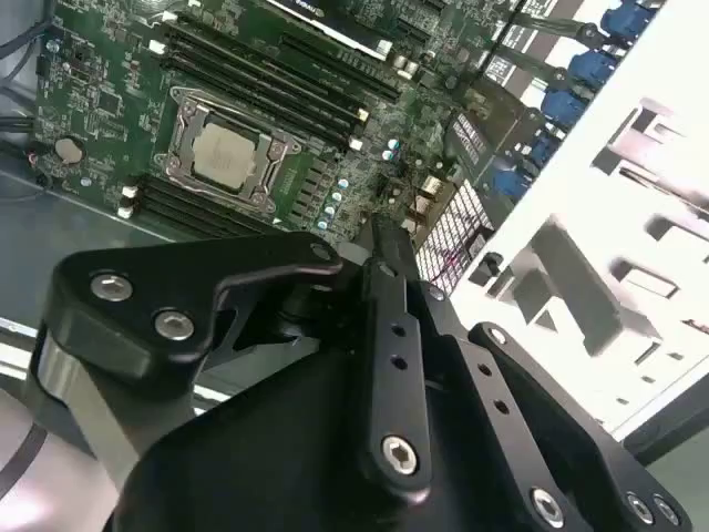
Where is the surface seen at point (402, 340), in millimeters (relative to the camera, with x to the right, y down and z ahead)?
(10, 16, 92)

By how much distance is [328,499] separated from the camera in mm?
62

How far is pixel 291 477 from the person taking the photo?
0.06 metres

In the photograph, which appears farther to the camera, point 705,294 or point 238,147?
point 705,294

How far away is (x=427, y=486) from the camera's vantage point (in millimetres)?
62

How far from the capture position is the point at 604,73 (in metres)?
0.19

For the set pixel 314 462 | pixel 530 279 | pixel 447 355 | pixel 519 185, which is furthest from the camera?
pixel 530 279

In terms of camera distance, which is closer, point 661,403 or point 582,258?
point 582,258

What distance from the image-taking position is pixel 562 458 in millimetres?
96

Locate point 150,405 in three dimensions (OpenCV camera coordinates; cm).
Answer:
(-3.3, 2.3, 7.1)

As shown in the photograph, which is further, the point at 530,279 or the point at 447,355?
the point at 530,279

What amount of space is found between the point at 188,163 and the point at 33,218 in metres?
0.12

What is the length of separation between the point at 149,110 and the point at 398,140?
0.19 m

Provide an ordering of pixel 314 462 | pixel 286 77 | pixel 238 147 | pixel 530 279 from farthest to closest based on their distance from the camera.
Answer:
pixel 530 279 > pixel 238 147 > pixel 286 77 > pixel 314 462

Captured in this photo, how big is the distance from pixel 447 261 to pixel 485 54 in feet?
0.48

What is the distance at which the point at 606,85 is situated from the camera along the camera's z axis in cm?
16.7

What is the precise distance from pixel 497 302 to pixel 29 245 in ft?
1.30

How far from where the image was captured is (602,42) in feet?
0.63

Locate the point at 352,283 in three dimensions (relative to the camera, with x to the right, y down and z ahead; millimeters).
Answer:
(0, 6, 121)

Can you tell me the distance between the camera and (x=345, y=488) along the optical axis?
0.209ft

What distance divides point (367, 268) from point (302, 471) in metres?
0.07

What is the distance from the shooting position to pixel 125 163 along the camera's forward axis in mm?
349

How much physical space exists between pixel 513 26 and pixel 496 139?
4.12 inches
